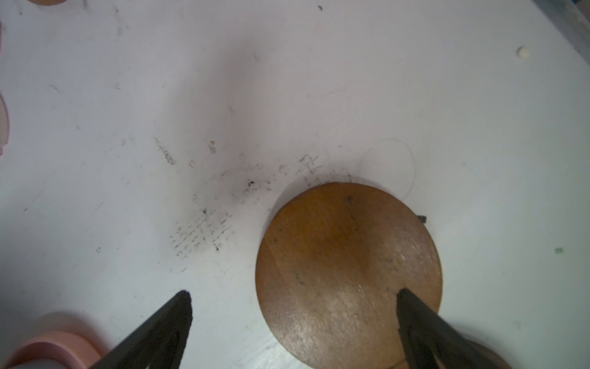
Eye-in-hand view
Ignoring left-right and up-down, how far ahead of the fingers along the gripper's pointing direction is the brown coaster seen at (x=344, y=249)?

The remaining forward travel before the fingers are even with the brown coaster is 32 mm.

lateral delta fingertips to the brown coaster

To be in line with the brown coaster, the fingertips should slide 30 mm to the right.

